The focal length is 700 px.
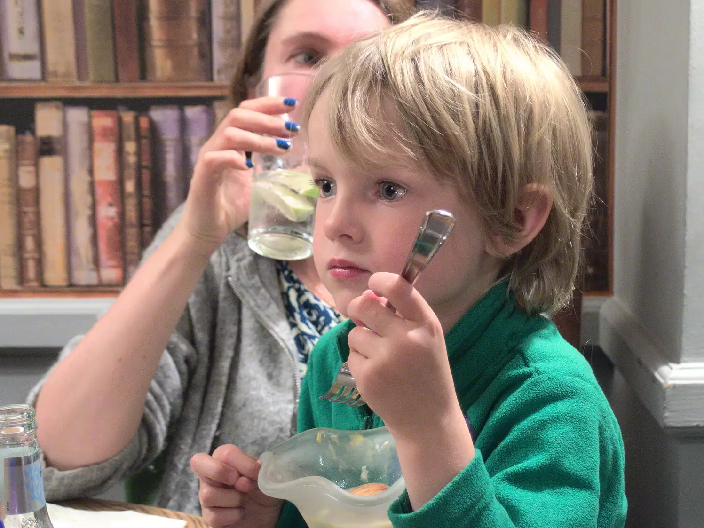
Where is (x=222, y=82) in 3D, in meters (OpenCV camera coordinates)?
(-0.30, -0.42, 1.62)

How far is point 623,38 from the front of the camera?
140 centimetres

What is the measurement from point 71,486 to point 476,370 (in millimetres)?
648

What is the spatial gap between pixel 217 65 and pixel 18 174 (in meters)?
0.54

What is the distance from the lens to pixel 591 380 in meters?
0.68

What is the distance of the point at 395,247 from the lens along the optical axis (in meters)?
0.65

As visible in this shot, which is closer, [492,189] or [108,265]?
[492,189]

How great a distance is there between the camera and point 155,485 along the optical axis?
139cm

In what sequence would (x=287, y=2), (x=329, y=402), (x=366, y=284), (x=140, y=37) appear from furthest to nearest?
(x=140, y=37), (x=287, y=2), (x=329, y=402), (x=366, y=284)

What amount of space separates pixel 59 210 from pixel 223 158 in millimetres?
779

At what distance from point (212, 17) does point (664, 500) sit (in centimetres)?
132

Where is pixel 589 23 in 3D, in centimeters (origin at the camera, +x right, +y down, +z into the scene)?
(50, -50, 147)

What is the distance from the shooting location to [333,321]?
124 centimetres

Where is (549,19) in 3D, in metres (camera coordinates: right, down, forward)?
(0.42, -0.52, 1.48)

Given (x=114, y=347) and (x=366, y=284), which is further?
(x=114, y=347)

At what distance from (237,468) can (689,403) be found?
25.0 inches

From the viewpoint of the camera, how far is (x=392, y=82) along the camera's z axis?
26.7 inches

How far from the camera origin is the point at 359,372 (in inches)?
22.0

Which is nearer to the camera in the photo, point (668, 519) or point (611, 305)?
point (668, 519)

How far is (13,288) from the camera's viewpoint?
1.70 m

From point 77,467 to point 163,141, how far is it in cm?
82

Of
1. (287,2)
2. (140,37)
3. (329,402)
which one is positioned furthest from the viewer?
(140,37)

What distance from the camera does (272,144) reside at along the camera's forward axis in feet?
3.47
